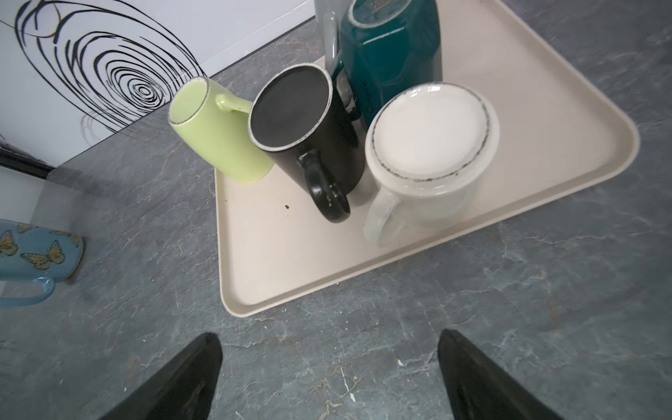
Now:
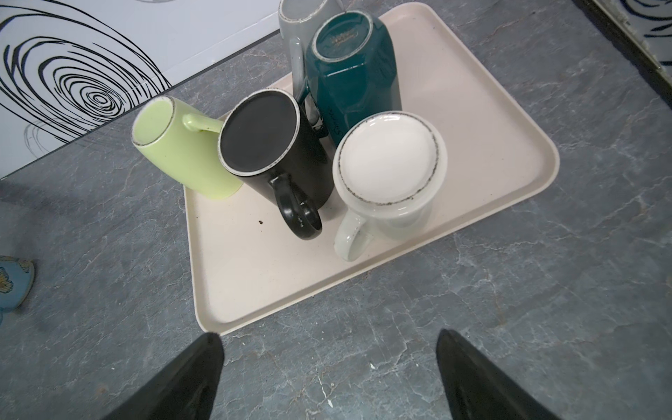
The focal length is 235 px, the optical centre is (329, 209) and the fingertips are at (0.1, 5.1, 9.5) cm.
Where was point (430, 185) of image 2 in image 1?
[479, 159]
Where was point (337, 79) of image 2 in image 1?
[375, 47]
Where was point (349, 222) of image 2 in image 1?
[381, 202]
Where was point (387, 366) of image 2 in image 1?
[417, 364]
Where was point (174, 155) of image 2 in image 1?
[206, 135]
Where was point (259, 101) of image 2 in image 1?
[291, 76]
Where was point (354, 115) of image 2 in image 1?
[391, 89]
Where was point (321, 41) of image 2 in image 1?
[359, 6]
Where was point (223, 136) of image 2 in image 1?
[253, 112]
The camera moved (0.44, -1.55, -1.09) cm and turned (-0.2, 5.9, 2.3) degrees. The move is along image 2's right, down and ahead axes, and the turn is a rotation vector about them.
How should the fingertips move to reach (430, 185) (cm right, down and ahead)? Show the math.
Match in image 1: (479, 159)
Lens distortion: small
Without the rotation = (479, 159) rotated by (0.2, -5.9, -2.3) degrees = (445, 156)
Shift in y = 156 − 185 = -29 px
Pixels from centre = 156 − 209 = -53 px
Depth = (focal length × move down − pixels from centre × move ahead) ÷ shift = (235 × (-1.55) − (-53) × (-1.09)) ÷ (-29) = (-364.25 − 57.77) ÷ (-29) = -422.02 ÷ (-29) = 14.6 cm
Right of the camera = (x − centre x) × depth ÷ focal length = (430 − 329) × 14.6 ÷ 235 = 6.3 cm
Down from the camera = (y − centre y) × depth ÷ focal length = (185 − 209) × 14.6 ÷ 235 = -1.5 cm
From the fingertips = (right, down, depth) − fingertips = (6.3, -1.5, 14.6) − (0.1, 5.1, 9.5) = (6.2, -6.6, 5.1) cm
Between the fingers? no
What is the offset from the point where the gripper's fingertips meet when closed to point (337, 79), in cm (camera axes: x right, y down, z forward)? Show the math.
Match in image 1: (375, 47)
Lens distortion: small
Without the rotation = (375, 47) rotated by (0.2, -5.9, -2.3) degrees = (344, 47)
Shift in y = 47 − 79 = -32 px
Pixels from centre = 47 − 209 = -162 px
Depth = (focal length × move down − pixels from centre × move ahead) ÷ shift = (235 × (-1.55) − (-162) × (-1.09)) ÷ (-32) = (-364.25 − 176.58) ÷ (-32) = -540.83 ÷ (-32) = 16.9 cm
Right of the camera ≈ 0.6 cm
Down from the camera ≈ -8.7 cm
From the fingertips = (right, down, depth) − fingertips = (0.6, -8.7, 16.9) − (0.1, 5.1, 9.5) = (0.5, -13.8, 7.4) cm
Between the fingers? no
